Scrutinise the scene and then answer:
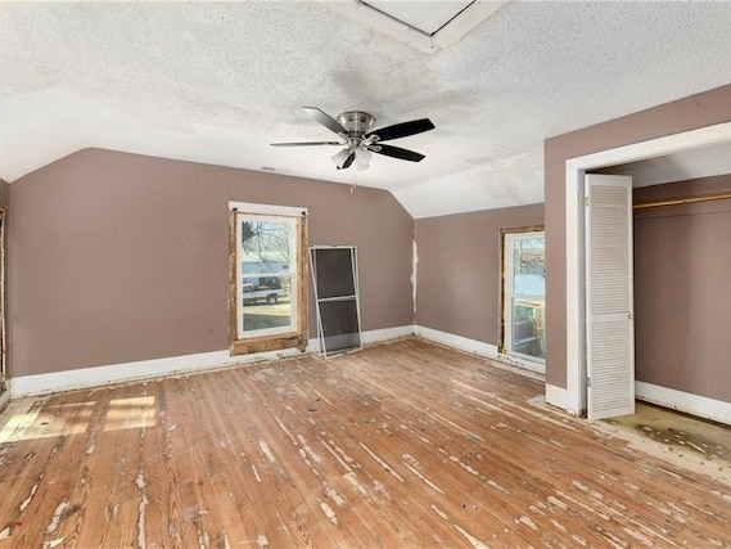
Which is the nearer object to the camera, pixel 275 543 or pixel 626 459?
pixel 275 543

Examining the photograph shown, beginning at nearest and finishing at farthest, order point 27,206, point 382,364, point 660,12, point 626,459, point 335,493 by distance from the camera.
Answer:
1. point 660,12
2. point 335,493
3. point 626,459
4. point 27,206
5. point 382,364

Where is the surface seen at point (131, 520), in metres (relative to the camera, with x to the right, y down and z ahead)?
(-1.23, 1.29, 1.80)

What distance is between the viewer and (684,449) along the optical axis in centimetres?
254

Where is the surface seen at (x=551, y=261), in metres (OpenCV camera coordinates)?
(1.69, -0.12, 3.22)

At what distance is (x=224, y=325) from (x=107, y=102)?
2.66 meters

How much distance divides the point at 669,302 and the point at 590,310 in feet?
2.91

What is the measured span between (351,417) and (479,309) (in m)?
2.71

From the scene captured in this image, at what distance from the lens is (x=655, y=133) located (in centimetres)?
255

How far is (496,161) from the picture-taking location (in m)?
3.91

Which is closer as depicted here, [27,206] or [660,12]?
[660,12]

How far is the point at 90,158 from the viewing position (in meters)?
3.53

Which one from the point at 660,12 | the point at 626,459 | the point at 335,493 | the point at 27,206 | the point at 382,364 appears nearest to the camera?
the point at 660,12

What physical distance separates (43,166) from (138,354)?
2.09 meters

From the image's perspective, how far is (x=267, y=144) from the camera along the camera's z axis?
3.43 m

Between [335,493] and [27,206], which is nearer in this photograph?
[335,493]

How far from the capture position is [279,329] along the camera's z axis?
4.80m

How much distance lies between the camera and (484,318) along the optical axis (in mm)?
4906

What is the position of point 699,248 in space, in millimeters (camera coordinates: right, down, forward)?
(2843, -218, 3048)

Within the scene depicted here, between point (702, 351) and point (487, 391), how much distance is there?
70.9 inches

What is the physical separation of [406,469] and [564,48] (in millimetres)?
2598

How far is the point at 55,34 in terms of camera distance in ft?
5.34

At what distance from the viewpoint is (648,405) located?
10.8ft
